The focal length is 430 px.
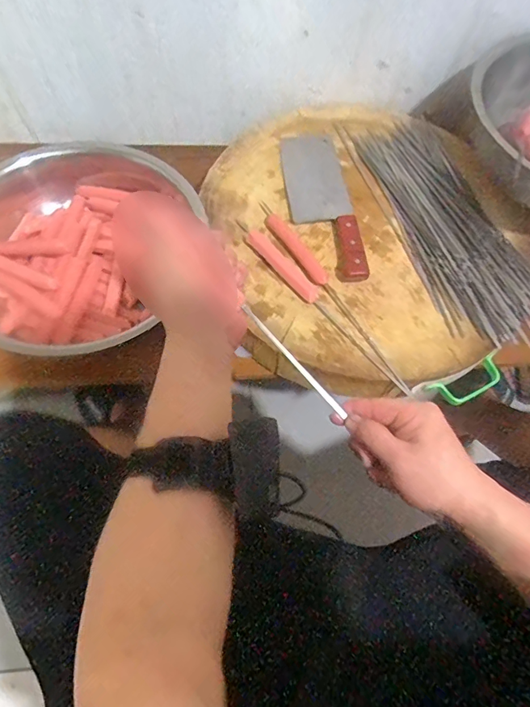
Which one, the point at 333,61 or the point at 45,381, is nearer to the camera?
the point at 45,381

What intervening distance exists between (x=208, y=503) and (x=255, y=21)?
59.5cm

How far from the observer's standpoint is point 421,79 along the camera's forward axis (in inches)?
25.17

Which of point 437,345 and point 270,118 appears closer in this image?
point 437,345

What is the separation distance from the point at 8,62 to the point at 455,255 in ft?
2.143

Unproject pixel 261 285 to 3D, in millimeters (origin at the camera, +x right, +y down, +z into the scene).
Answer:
(-5, -85, 540)

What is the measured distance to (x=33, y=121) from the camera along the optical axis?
2.185ft

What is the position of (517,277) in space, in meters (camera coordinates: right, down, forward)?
(0.327, -0.098, 0.560)

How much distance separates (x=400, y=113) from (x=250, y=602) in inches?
27.26

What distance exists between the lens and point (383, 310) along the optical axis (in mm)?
538

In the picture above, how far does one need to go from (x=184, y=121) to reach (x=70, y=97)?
166mm

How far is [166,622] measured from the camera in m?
0.248

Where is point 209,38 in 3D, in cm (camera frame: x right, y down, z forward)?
(-7.4, -42.0, 57.7)

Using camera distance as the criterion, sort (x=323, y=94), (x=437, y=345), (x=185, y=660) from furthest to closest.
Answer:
(x=323, y=94) > (x=437, y=345) > (x=185, y=660)

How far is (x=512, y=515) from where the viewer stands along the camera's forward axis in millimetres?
325

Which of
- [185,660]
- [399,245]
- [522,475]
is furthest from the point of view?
[522,475]

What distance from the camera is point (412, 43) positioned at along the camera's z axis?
59.4cm

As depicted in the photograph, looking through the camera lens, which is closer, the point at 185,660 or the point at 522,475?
the point at 185,660

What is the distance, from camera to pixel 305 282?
544mm

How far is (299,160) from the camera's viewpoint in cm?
61.1

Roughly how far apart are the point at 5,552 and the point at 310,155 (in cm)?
58.6

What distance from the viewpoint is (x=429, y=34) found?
58.4 centimetres

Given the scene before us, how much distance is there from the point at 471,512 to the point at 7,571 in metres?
0.369
